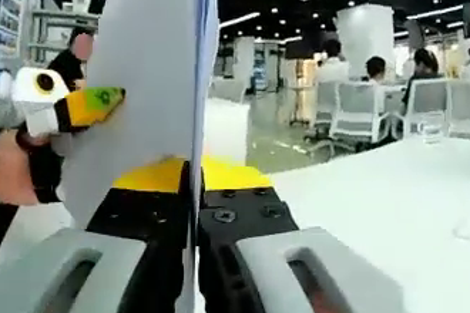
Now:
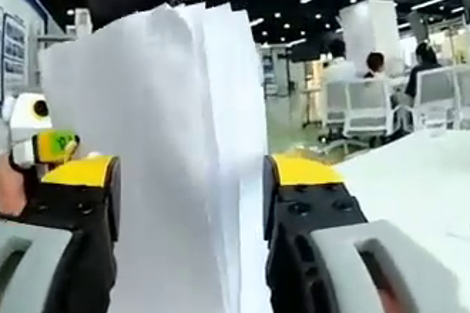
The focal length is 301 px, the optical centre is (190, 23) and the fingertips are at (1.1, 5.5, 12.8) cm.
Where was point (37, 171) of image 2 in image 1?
[54, 146]
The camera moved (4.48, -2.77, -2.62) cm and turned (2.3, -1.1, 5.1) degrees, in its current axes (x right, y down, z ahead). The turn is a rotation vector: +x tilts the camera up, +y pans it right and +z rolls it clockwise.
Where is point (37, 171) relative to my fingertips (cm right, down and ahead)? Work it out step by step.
In image 1: (54, 146)
Lens distortion: too large to triangulate
Estimated depth ≈ 25.4 cm
Right of the camera ≈ -15.7 cm
Down from the camera ≈ 15.3 cm
Offset = (right, down, depth) - fingertips = (-15.7, 15.3, 25.4) - (1.1, 5.5, 12.8) = (-16.8, 9.8, 12.6) cm
If I closed now, would that point be between the fingertips? no
